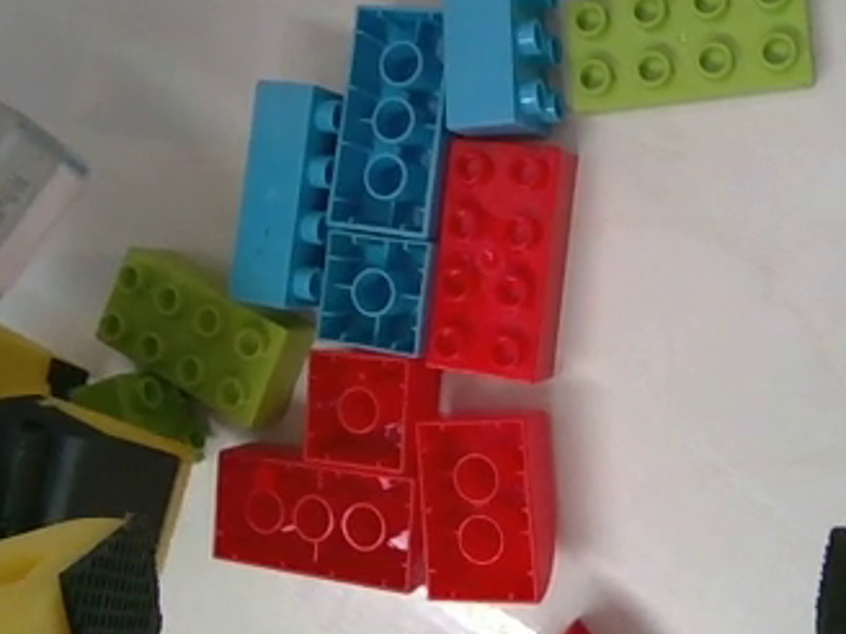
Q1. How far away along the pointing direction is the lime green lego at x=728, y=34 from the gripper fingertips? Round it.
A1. 19 cm

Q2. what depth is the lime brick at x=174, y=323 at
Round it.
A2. 31 cm

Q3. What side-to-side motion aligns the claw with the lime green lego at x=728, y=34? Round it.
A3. 6 cm right

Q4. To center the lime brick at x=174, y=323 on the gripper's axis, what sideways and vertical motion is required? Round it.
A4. 9 cm left, 10 cm down

